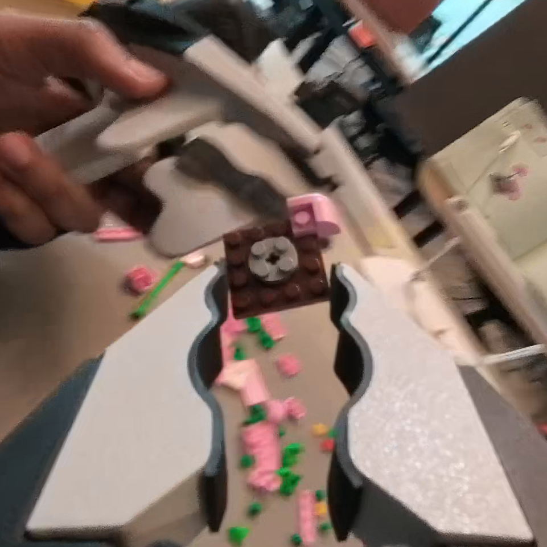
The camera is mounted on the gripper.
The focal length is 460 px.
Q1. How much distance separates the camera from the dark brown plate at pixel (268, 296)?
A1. Depth: 14.1 centimetres.

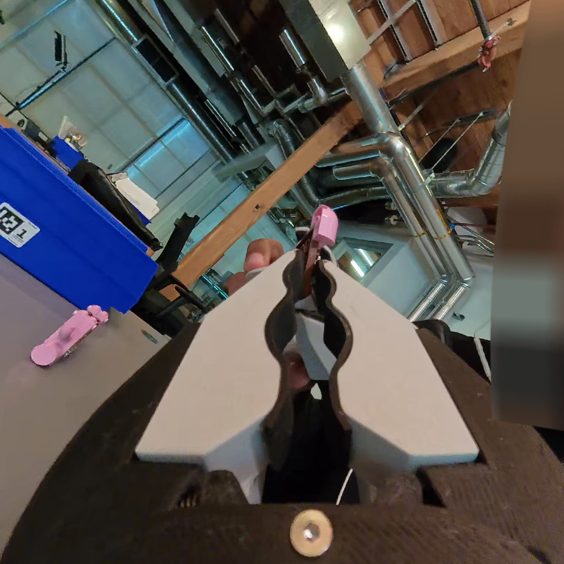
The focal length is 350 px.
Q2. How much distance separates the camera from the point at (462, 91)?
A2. Depth: 291.1 centimetres.

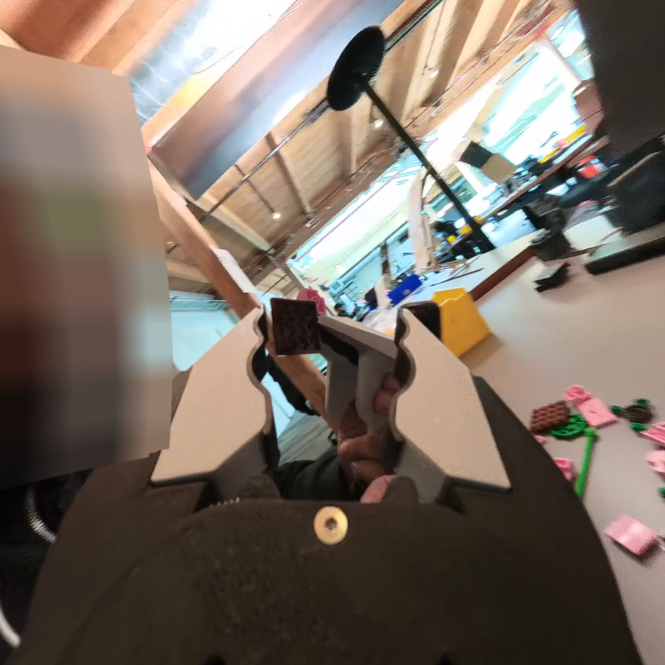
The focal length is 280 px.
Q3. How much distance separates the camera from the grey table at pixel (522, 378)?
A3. Depth: 35.1 centimetres.

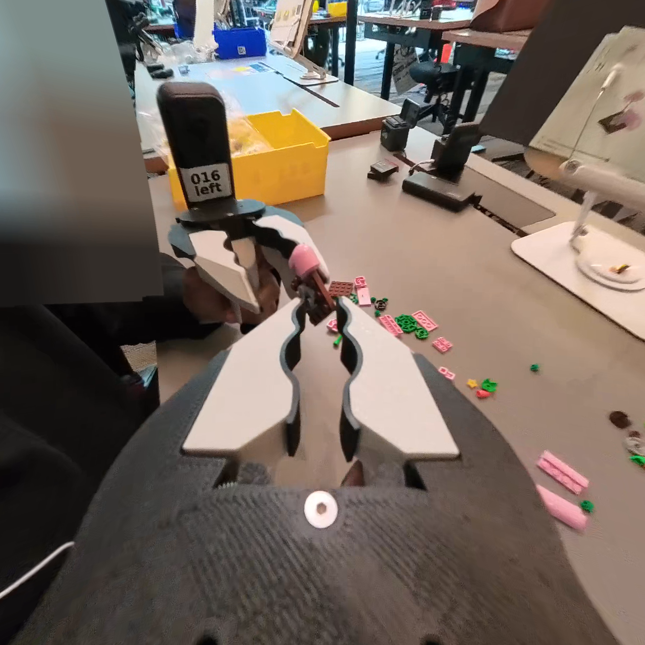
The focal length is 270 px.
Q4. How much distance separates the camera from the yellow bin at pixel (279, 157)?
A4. Depth: 47.0 centimetres.

